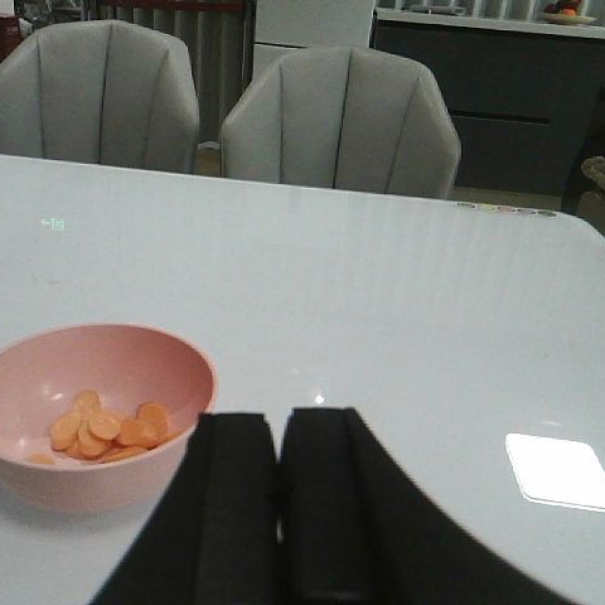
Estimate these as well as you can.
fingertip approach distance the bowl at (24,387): 22.2 cm.
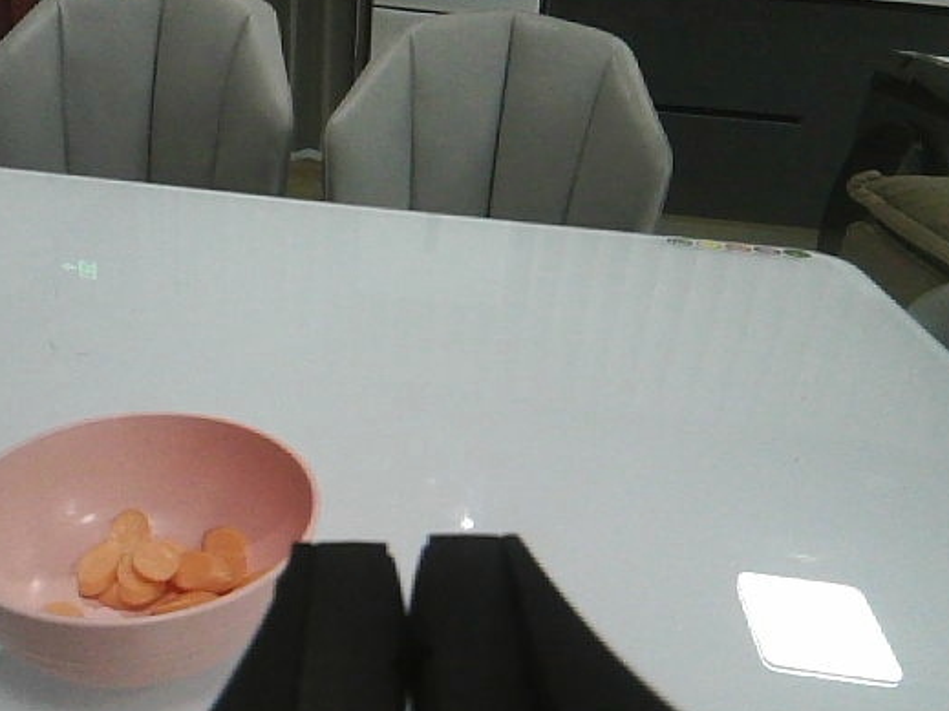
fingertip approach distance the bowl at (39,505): 22.1 cm.
